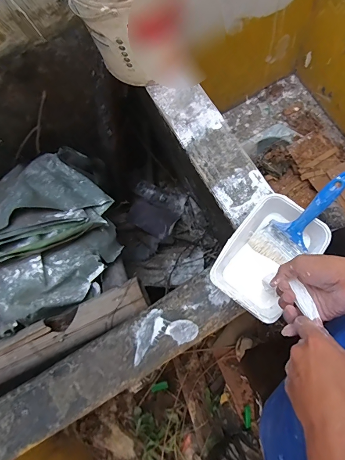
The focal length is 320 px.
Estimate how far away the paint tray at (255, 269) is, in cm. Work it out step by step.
Endpoints: (301, 207), (235, 302)
True span ≈ 18.2 cm
Span in the image = √((301 - 235)² + (302 - 207)²) = 116 px
Depth = focal length · true span / span in the image = 320 · 18.2 / 116 = 50.2 cm
